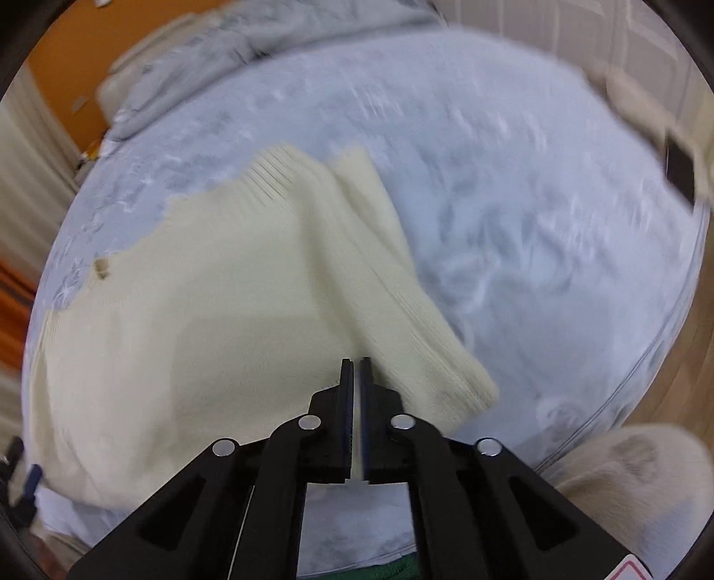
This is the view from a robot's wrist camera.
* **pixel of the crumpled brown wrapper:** crumpled brown wrapper not visible
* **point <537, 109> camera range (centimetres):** 27
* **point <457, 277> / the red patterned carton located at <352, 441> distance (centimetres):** not visible
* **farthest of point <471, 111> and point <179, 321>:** point <471, 111>
